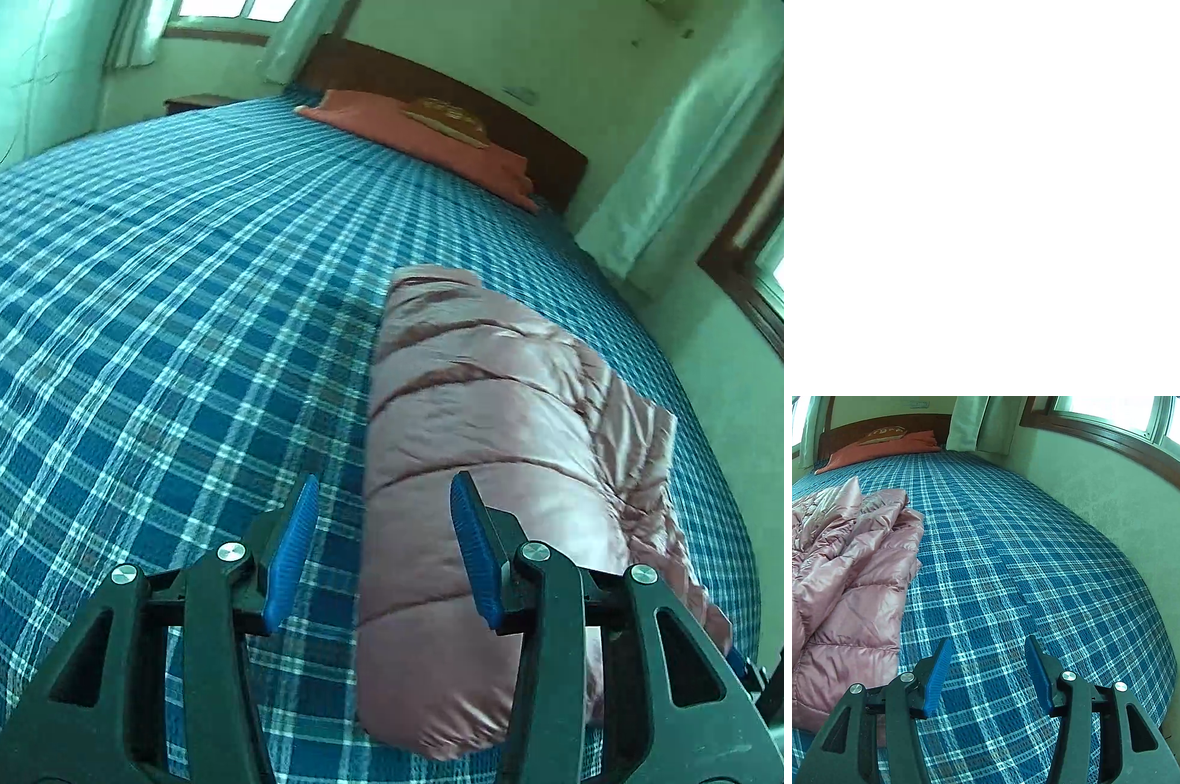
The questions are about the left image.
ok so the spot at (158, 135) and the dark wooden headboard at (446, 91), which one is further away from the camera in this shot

the dark wooden headboard at (446, 91)

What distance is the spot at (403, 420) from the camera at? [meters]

approximately 0.211 m

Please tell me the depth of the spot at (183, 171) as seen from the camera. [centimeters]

approximately 43.2 cm

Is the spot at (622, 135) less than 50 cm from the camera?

no

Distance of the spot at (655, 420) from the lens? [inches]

approximately 9.6 in

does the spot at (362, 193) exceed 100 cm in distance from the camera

no

